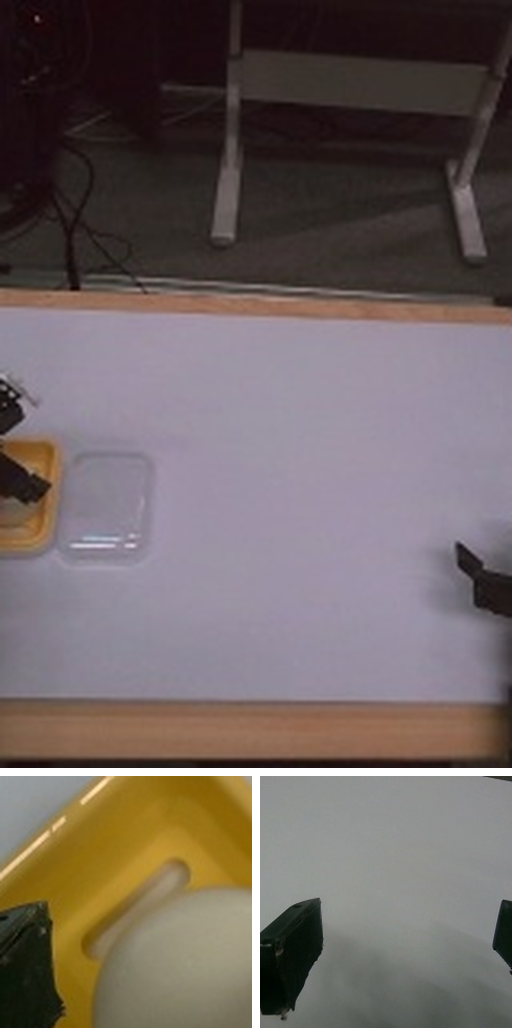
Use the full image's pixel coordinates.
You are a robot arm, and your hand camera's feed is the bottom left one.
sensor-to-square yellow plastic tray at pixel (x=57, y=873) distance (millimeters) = 145
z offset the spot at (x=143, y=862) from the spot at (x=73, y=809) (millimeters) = 23
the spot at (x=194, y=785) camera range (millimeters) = 135
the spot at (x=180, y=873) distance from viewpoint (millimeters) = 152
